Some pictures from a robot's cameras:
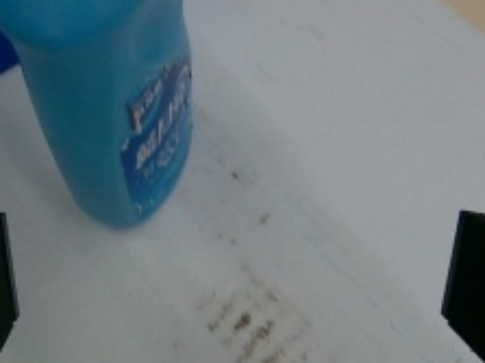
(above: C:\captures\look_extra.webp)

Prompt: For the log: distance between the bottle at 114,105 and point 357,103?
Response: About 19.1 cm apart.

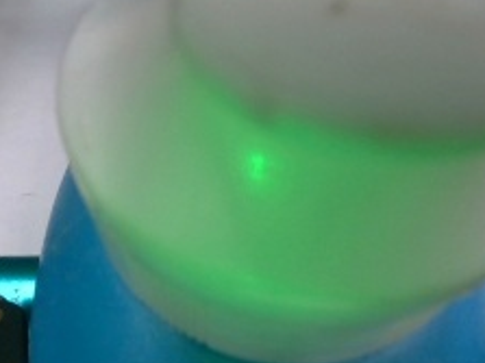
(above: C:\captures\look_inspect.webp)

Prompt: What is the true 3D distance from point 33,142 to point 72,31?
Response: 9.8 cm

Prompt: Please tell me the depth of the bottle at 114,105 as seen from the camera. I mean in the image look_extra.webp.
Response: Estimated at 17.4 cm.

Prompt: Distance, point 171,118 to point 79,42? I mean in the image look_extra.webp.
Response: Roughly 7.2 cm.

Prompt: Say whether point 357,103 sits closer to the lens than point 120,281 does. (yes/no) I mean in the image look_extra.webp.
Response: No.

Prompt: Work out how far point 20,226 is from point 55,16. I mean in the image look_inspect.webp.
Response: roughly 17.1 cm

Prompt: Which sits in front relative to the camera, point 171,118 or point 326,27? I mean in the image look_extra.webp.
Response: Point 171,118, it seems.

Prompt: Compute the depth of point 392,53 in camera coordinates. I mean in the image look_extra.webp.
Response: Somewhere near 34.1 cm.

